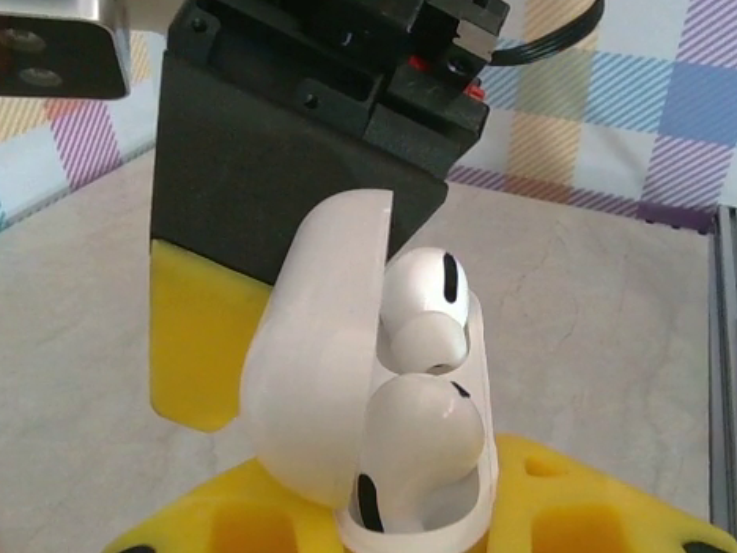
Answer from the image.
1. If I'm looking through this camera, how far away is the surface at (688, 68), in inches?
Depth: 25.6 in.
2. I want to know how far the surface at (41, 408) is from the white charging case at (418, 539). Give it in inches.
18.9 in
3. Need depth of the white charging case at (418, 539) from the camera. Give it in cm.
Looks like 6.7 cm.
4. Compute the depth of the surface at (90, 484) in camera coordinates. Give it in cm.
42.2 cm from the camera.
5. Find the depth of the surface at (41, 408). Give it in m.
Looks like 0.475 m.
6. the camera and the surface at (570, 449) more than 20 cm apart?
Yes
